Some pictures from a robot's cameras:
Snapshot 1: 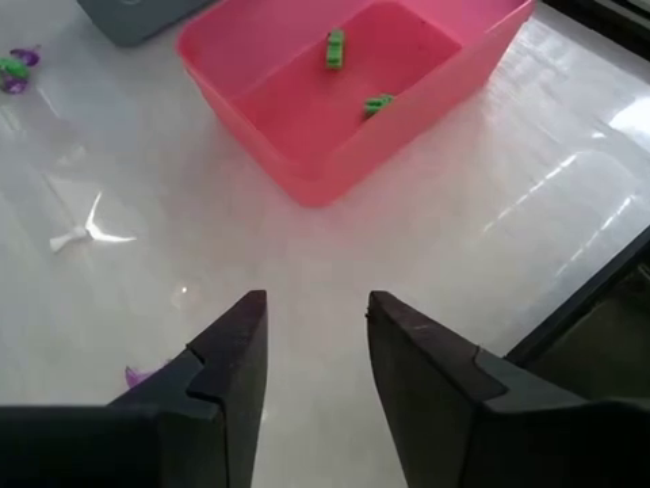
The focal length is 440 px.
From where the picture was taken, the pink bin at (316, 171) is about 22.3 centimetres away.
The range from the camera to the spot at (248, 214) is 27.6 centimetres.
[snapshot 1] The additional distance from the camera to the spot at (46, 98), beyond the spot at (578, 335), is 8.6 centimetres.
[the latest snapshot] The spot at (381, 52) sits 32.1 centimetres from the camera.
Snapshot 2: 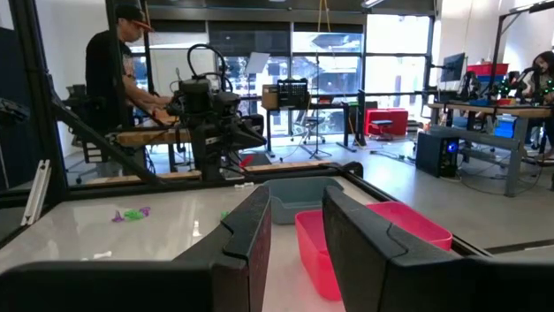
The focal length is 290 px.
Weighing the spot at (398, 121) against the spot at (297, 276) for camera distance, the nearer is the spot at (297, 276).
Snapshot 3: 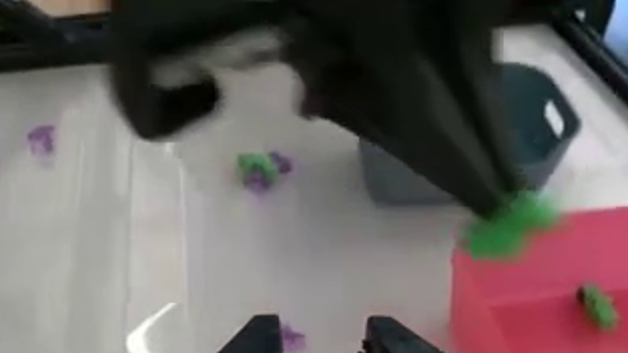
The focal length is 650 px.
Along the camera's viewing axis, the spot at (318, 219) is 47.5 centimetres out.
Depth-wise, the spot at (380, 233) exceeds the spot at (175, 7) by 28.1 centimetres.
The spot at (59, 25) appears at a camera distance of 63.0 centimetres.
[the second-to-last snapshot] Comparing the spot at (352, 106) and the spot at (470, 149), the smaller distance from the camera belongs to the spot at (470, 149).
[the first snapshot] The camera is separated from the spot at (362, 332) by 24.5 centimetres.
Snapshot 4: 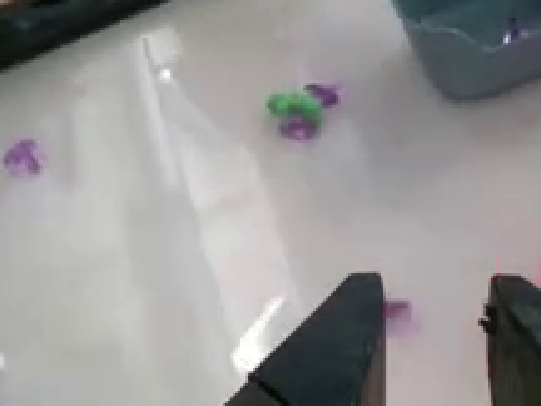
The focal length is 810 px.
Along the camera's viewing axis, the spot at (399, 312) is 37.5 centimetres out.
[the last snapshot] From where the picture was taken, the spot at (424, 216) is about 40.9 centimetres away.
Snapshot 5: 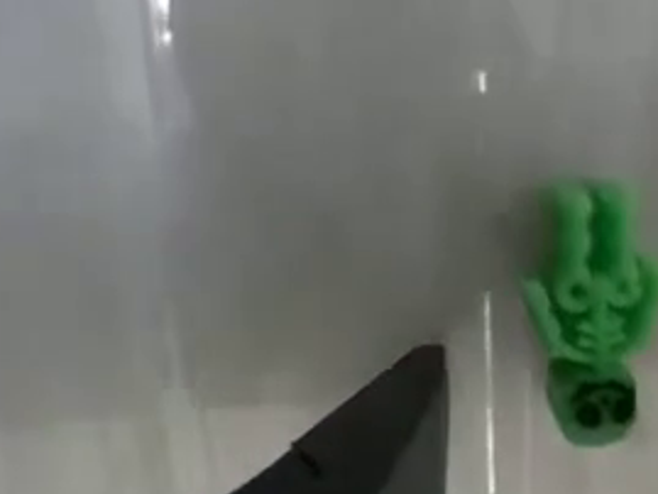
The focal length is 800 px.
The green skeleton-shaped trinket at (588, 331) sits 9.6 centimetres from the camera.
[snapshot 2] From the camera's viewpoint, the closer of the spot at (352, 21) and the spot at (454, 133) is the spot at (454, 133).
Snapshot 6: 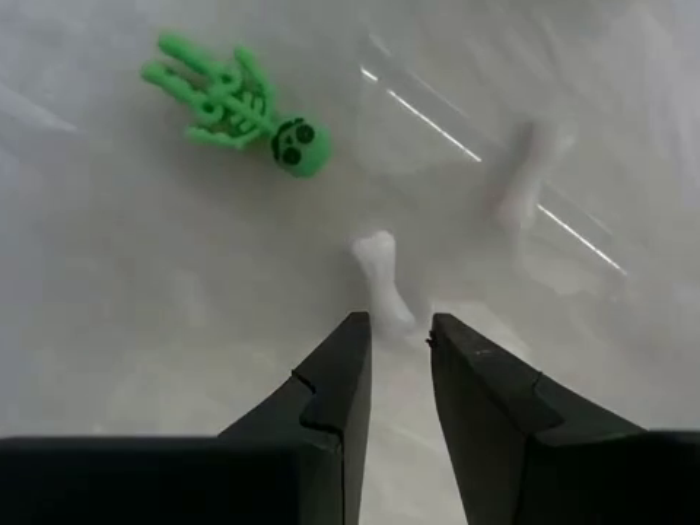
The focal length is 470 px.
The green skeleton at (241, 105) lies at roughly 8.5 centimetres from the camera.
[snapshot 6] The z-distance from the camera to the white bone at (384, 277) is 11.0 centimetres.
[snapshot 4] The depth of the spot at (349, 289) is 10.1 centimetres.
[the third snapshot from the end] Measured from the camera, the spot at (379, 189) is 43.3 centimetres away.
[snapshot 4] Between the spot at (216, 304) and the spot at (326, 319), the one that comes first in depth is the spot at (326, 319).
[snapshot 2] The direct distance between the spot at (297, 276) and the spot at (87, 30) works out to 418.7 centimetres.
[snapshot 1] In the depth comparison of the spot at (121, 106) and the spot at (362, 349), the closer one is the spot at (362, 349).
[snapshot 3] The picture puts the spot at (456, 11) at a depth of 21.2 centimetres.
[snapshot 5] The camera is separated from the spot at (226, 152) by 10.2 centimetres.
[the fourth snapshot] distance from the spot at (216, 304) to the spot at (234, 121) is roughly 13.9 centimetres
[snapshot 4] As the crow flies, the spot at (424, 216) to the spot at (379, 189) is 3.4 centimetres.
